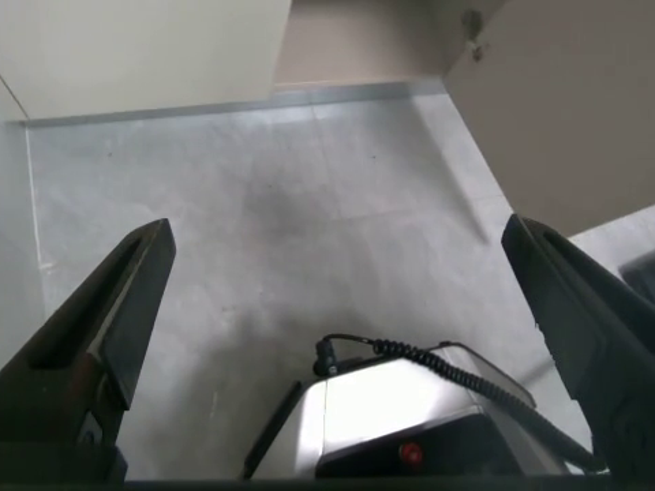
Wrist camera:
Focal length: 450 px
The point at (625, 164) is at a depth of 0.66 metres.
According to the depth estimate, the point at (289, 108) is 0.92 metres from the camera.
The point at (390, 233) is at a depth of 0.91 metres.
